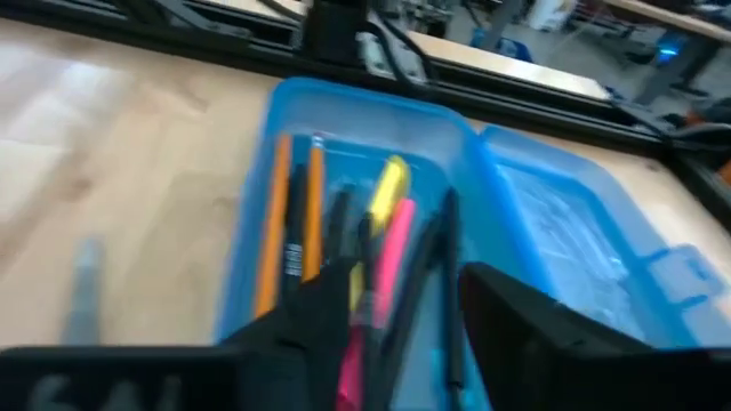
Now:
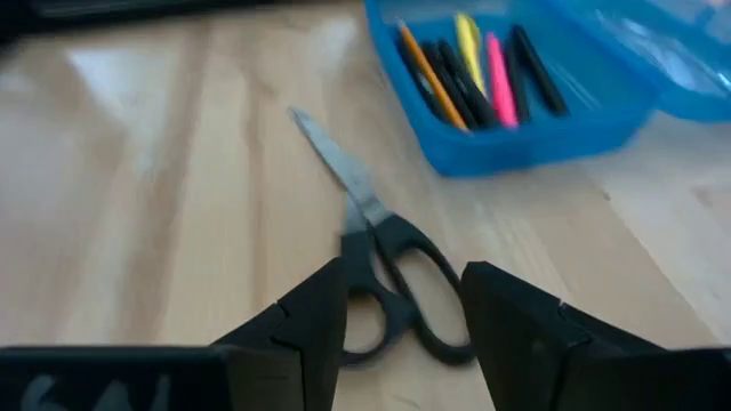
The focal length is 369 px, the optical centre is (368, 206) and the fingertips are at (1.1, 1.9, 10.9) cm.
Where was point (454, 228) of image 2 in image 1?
out of view
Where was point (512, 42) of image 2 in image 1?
[437, 217]
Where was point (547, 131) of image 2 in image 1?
out of view
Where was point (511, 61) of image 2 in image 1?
[423, 249]
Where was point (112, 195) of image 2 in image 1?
out of view
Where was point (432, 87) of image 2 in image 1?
[303, 254]
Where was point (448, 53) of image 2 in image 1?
[347, 211]
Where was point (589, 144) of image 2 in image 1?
out of view
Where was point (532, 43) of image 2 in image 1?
[461, 222]
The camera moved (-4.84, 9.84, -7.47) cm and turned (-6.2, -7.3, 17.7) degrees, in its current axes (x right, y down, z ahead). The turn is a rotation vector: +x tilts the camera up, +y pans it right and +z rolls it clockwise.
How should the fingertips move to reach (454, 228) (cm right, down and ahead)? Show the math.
Match in image 1: out of view, so can't triangulate
Depth ≈ 19.3 cm
Right of the camera = (x − centre x) × depth / focal length = (454 − 368) × 19.3 / 369 = 4.5 cm
Down from the camera = (y − centre y) × depth / focal length = (228 − 206) × 19.3 / 369 = 1.2 cm
Offset = (right, down, depth) − fingertips = (4.5, 1.2, 19.3) − (1.1, 1.9, 10.9) = (3.4, -0.7, 8.4) cm
Would the fingertips close on that exact spot? no
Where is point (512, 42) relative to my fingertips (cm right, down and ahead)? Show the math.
Match in image 1: (437, 217)
Lens distortion: small
Corrected for the turn = (437, 217) rotated by (6.2, 7.3, -17.7) degrees = (481, 148)
Disparity in y = 148 − 42 = 106 px
Pixels from centre = 148 − 206 = -58 px
Depth = (focal length × move down − pixels from centre × move ahead) / disparity = (369 × 9.84 − (-58) × (-7.47)) / 106 = (3630.96 − 433.26) / 106 = 3197.7 / 106 = 30.2 cm
Right of the camera = (x − centre x) × depth / focal length = (512 − 368) × 30.2 / 369 = 11.8 cm
Down from the camera = (y − centre y) × depth / focal length = (42 − 206) × 30.2 / 369 = -13.4 cm
Offset = (right, down, depth) − fingertips = (11.8, -13.4, 30.2) − (1.1, 1.9, 10.9) = (10.7, -15.3, 19.3) cm
Would the fingertips close on that exact spot? no
